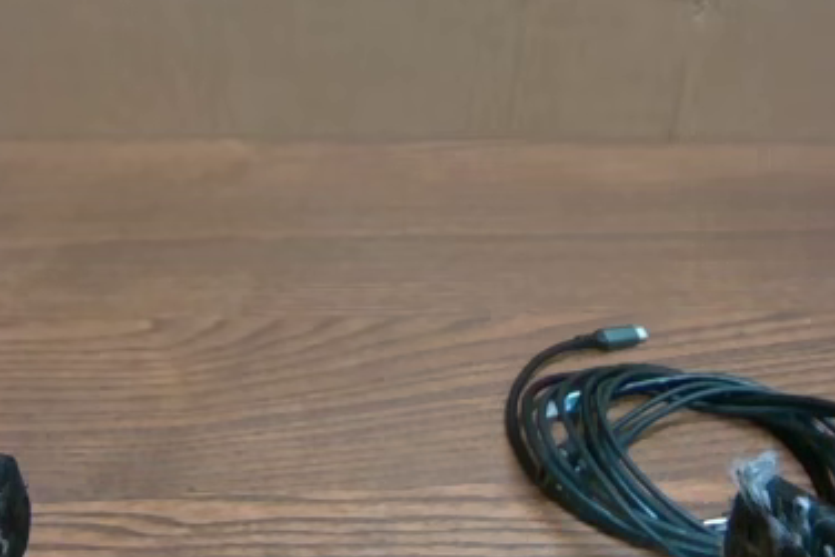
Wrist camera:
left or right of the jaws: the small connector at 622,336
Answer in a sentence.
From the hand's current position, the small connector at 622,336 is to the right.
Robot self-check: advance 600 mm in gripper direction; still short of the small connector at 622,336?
No.
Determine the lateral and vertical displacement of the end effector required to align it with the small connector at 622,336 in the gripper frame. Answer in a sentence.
Aligning the claw with the small connector at 622,336 in the end effector's frame takes 125 mm right and 138 mm down.
